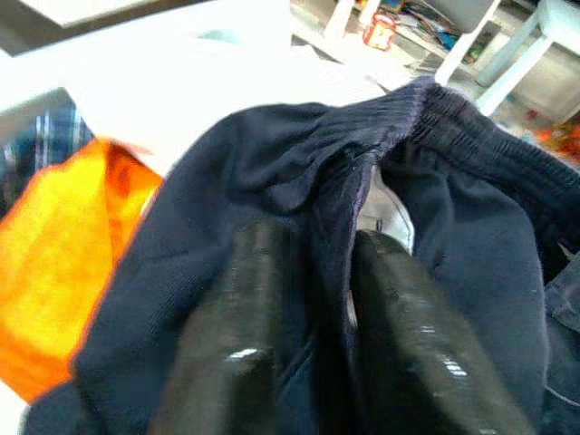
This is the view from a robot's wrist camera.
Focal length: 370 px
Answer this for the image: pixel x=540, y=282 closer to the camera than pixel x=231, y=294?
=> no
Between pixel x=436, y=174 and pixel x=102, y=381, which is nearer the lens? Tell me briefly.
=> Comparing pixel x=102, y=381 and pixel x=436, y=174, the smaller distance from the camera belongs to pixel x=102, y=381.
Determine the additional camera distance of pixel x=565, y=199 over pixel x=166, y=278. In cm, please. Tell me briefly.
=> Behind pixel x=166, y=278, at a greater camera distance, sits pixel x=565, y=199, by 4.1 cm.
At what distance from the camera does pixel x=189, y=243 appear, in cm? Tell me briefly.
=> In camera coordinates, pixel x=189, y=243 has a depth of 11.0 cm.
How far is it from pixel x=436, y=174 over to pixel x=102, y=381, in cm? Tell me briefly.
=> A string stretched from pixel x=436, y=174 to pixel x=102, y=381 would measure 12.2 cm.
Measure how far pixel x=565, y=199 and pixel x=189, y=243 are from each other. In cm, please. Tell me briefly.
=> As the crow flies, pixel x=565, y=199 to pixel x=189, y=243 is 13.7 cm.
